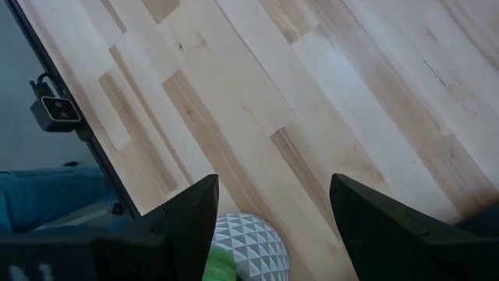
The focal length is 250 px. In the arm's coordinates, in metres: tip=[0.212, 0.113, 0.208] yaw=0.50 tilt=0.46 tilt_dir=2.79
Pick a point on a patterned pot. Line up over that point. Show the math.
Patterned pot: pixel (245, 236)
Spot straight below the gripper: (315, 154)
Gap right in the image ≈ -0.064 m
Gap up in the image ≈ -0.082 m
Image right, in the arm's axes = (cos(yaw), sin(yaw)) = (cos(0.50), sin(0.50)) = (0.878, 0.479)
Image up, in the arm's axes = (-sin(yaw), cos(yaw)) = (-0.479, 0.878)
Move = gap right × image right + gap up × image up = -0.064 × (0.878, 0.479) + (-0.082) × (-0.479, 0.878) = (-0.017, -0.103) m
New position = tip + move = (0.212, 0.113) + (-0.017, -0.103) = (0.195, 0.010) m
Length of the move = √((-0.017)² + (-0.103)²) = 0.104 m
Already lined up (within 0.02 m)? 0.104 ≥ 0.02, so no
